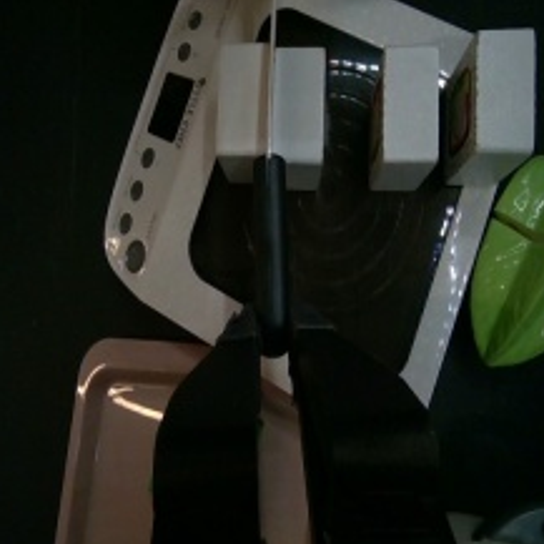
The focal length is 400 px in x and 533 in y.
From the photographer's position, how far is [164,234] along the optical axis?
0.672 ft

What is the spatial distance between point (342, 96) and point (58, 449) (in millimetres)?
224

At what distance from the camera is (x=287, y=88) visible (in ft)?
0.533

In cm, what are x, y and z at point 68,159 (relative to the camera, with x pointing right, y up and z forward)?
(-13.2, 5.5, 24.8)

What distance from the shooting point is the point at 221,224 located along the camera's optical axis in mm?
202

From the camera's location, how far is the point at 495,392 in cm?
20.5

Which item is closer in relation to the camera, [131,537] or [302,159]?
[302,159]

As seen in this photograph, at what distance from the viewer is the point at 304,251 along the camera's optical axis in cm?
19.7

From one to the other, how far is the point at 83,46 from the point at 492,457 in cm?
30.3

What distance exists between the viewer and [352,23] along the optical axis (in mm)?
198

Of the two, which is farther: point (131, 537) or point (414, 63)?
point (131, 537)

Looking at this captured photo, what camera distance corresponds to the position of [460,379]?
0.680 feet

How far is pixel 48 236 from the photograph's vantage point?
0.245 metres

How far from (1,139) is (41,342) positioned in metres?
0.109

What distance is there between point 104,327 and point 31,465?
0.258 feet

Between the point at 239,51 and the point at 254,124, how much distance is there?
0.026 metres

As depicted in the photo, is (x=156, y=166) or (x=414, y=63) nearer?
(x=414, y=63)

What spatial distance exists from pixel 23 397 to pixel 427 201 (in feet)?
0.817

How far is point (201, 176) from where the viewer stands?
0.205 metres

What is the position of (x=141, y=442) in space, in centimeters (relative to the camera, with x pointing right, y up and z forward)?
(-7.7, -7.5, 22.7)

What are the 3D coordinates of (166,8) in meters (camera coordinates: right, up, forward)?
(-0.067, 0.126, 0.247)
